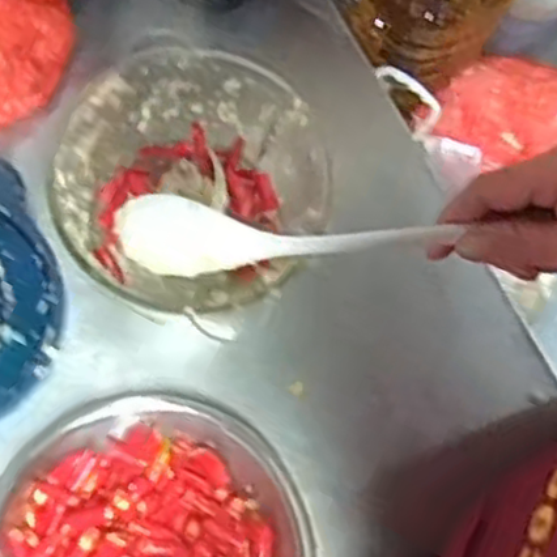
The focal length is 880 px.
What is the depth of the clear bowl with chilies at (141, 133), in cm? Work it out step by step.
Endpoints: (48, 179), (330, 179)
True size ≈ 18.9 cm
Apparent size = 330 - 48 = 282 px
Depth = focal length × true size / apparent size = 880 × 18.9 / 282 = 59.0 cm
